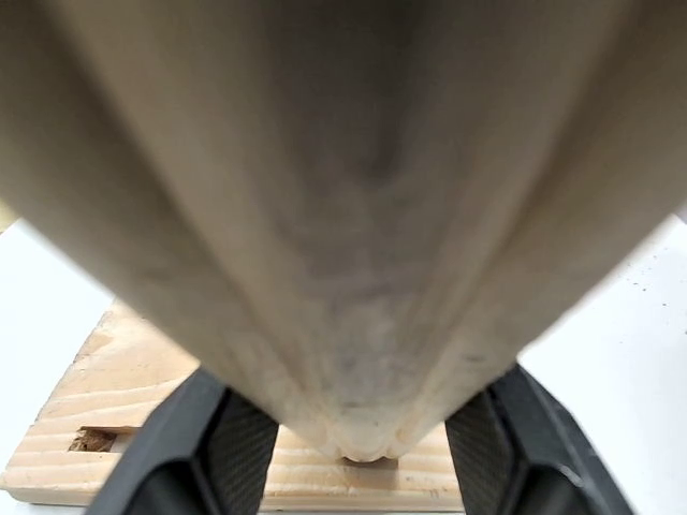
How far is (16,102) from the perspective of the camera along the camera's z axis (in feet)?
0.079

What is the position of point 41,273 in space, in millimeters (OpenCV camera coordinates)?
(-273, -9, 282)

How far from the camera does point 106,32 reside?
0.023 meters

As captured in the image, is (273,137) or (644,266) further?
(644,266)

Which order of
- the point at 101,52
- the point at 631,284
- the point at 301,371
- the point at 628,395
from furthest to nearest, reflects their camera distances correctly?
1. the point at 631,284
2. the point at 628,395
3. the point at 301,371
4. the point at 101,52

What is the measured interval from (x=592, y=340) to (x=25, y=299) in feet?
1.387

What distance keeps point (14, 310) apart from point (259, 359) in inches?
12.83

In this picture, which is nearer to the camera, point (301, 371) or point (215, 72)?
point (215, 72)

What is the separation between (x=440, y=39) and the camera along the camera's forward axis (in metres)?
0.022

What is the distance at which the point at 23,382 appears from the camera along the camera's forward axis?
21.4cm

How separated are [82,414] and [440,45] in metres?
0.228

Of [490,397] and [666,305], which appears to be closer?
[490,397]

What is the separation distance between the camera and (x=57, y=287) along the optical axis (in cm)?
27.1

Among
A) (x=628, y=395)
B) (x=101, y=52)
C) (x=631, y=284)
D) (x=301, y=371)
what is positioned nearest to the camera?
(x=101, y=52)

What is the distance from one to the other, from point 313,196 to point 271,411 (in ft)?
0.194

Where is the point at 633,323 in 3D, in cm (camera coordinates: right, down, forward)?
(18.4, 2.6, 21.5)

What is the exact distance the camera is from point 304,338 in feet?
0.156

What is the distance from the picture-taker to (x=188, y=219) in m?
0.031

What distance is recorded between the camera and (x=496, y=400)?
6.0cm

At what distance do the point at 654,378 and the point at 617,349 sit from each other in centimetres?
2.3

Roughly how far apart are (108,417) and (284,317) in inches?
7.28

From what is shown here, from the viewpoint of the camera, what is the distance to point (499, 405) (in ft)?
0.195

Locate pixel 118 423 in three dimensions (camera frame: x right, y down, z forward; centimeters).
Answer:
(-12.1, 7.1, 16.6)
